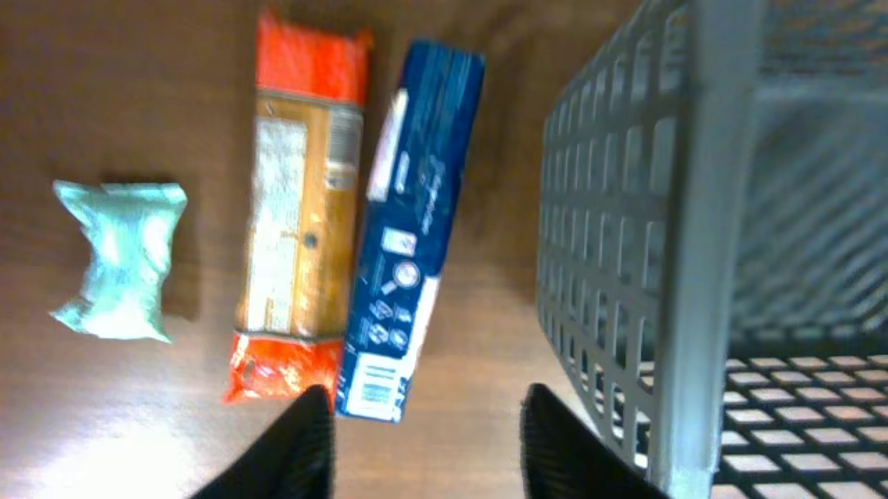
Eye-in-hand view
**Question:** Reading the scene left to right like a line of text, which comes first, the orange pasta pack at pixel (310,61) or the pale green packet at pixel (128,214)?
a) the pale green packet b) the orange pasta pack
**Answer:** a

**Question:** In the camera image, which way should you not move to go from the pale green packet at pixel (128,214) toward the orange pasta pack at pixel (310,61), right or left?
a) right b) left
**Answer:** b

